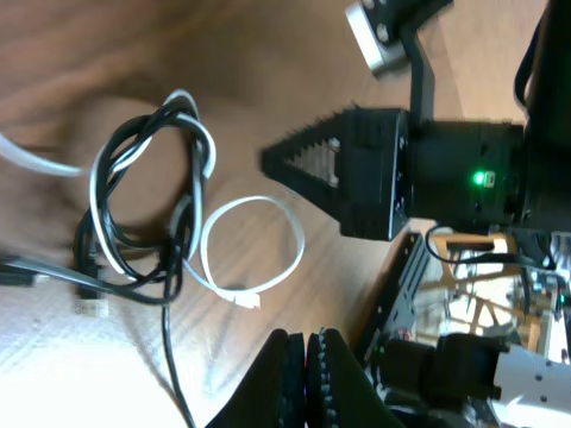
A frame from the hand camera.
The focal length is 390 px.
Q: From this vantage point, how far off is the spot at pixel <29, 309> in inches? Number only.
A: 9.1
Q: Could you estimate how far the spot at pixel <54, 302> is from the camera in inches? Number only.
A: 9.5
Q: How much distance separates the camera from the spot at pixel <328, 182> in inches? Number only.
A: 9.2
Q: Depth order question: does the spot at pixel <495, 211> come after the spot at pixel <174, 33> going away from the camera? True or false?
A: False
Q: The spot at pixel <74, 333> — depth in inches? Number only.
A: 9.8
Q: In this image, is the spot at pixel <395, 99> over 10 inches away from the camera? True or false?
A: True
